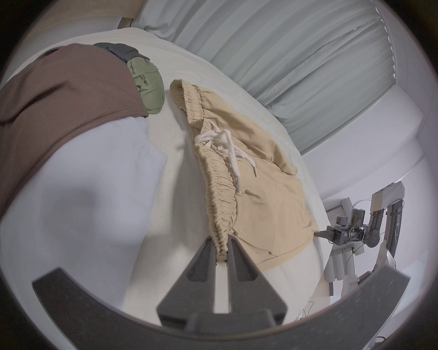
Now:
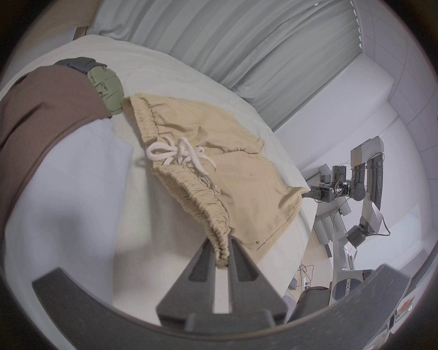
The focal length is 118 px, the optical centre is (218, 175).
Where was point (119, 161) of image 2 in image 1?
[149, 174]
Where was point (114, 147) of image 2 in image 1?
[146, 155]
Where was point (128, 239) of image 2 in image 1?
[145, 270]
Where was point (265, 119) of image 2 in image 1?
[294, 142]
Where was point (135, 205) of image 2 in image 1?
[160, 230]
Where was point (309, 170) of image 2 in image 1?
[331, 201]
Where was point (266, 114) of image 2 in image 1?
[296, 136]
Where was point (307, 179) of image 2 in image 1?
[328, 210]
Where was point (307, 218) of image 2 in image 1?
[323, 256]
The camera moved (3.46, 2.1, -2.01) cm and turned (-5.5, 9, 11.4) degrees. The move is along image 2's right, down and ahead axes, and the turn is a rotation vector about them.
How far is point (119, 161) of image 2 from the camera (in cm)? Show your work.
Same point in image 1: (149, 174)
Lens distortion: too large to triangulate
Depth by eye ≈ 11.6 cm
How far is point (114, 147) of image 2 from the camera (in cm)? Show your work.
Same point in image 1: (146, 155)
Lens distortion: too large to triangulate
Depth by eye ≈ 11.6 cm
